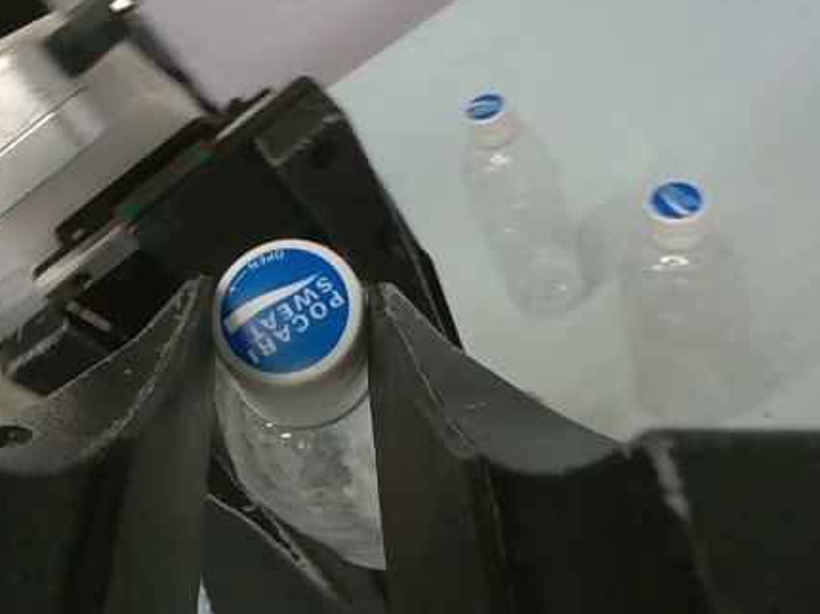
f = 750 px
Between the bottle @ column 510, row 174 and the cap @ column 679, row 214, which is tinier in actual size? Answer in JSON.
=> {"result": "cap"}
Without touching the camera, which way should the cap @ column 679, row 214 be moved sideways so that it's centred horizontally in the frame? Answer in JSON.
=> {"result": "left"}
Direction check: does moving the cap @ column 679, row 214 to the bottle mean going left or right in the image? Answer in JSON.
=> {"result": "left"}
